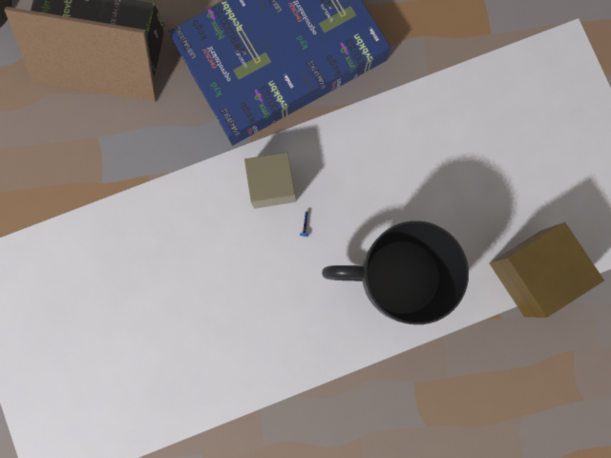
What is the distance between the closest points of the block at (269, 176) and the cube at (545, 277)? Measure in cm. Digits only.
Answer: 17.2
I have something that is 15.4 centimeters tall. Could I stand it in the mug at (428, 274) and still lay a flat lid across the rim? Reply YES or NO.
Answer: NO
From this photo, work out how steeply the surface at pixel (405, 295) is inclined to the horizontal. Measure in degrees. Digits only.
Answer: 0
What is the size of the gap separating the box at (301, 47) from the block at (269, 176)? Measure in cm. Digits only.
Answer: 2.4
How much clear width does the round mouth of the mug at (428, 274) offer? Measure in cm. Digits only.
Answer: 7.4
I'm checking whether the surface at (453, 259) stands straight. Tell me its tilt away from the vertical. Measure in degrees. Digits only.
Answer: 3
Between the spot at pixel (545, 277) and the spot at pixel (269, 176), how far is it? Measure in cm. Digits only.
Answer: 22.9
